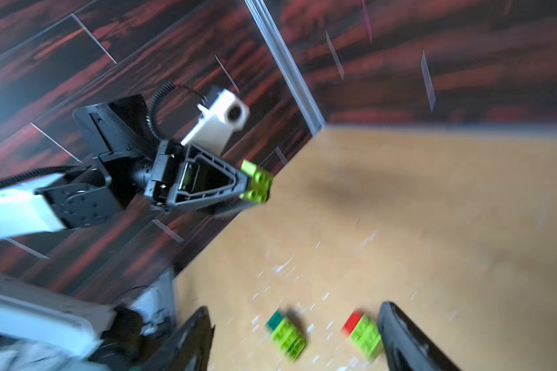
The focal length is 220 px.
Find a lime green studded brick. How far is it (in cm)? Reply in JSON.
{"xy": [286, 336], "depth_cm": 34.5}
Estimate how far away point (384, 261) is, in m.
0.371
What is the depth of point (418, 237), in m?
0.369
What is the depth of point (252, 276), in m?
0.515
